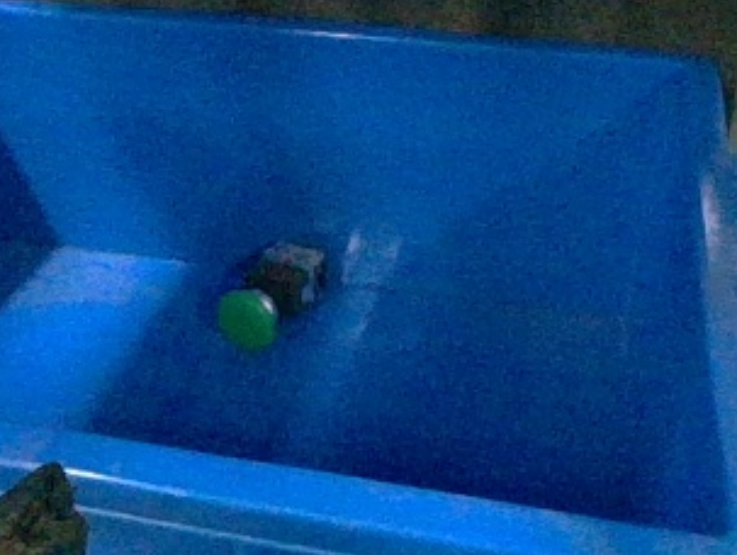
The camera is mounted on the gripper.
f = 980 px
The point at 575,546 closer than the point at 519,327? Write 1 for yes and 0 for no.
1
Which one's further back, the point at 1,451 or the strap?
no strap visible
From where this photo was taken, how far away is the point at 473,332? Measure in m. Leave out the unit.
0.572
